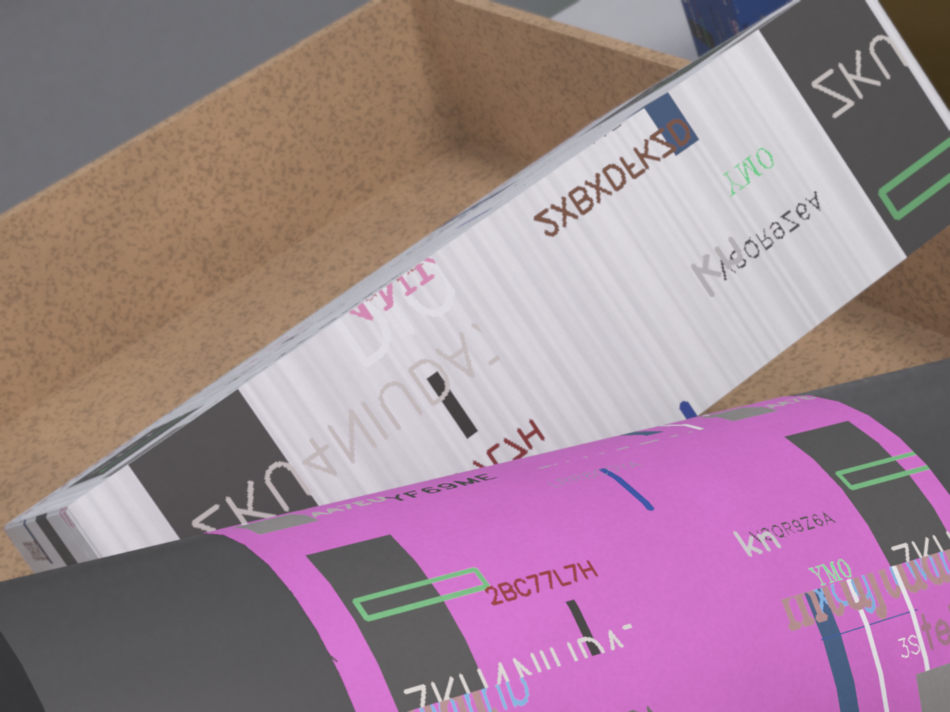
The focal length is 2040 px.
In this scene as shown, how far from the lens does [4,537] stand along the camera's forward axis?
71.2 centimetres

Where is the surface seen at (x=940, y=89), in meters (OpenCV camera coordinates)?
(0.139, -0.079, 0.609)

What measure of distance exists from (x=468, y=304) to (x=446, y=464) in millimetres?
34

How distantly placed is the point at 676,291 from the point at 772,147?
0.040 metres

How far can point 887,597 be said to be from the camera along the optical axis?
0.322 meters

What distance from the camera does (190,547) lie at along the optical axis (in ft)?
0.991

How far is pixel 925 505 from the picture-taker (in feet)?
1.098

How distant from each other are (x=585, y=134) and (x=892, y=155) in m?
0.103

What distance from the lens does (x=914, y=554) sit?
0.328 meters

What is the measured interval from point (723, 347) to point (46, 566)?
7.14 inches

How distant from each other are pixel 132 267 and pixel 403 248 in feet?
0.345

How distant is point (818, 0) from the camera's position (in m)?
0.453

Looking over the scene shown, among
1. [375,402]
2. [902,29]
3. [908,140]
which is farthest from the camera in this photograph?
[902,29]

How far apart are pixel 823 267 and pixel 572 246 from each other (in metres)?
0.058

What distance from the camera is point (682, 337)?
1.427 feet

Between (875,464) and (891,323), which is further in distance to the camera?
(891,323)

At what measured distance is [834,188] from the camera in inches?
17.69

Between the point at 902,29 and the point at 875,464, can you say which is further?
the point at 902,29

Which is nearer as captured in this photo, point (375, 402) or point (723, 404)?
point (375, 402)

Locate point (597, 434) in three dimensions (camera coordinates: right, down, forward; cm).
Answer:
(2.6, 1.6, 42.7)

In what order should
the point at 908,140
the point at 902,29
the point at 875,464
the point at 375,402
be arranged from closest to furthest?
the point at 875,464, the point at 375,402, the point at 908,140, the point at 902,29

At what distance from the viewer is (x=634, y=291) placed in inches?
17.04

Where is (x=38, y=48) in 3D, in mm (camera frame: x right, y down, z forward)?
(-793, -558, 3707)
